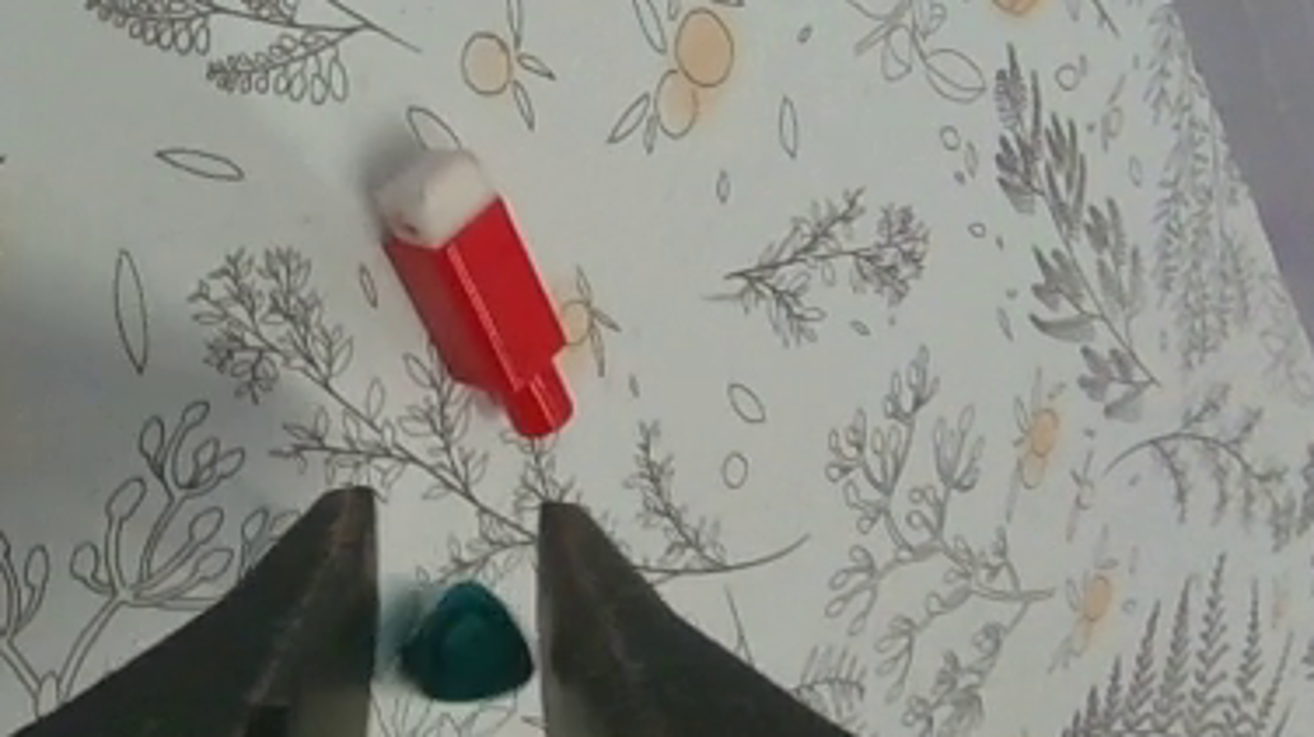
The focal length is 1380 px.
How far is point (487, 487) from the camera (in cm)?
19.4
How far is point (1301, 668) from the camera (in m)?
0.426
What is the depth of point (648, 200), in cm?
20.4
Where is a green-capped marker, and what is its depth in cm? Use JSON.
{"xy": [466, 654], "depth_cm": 18.8}
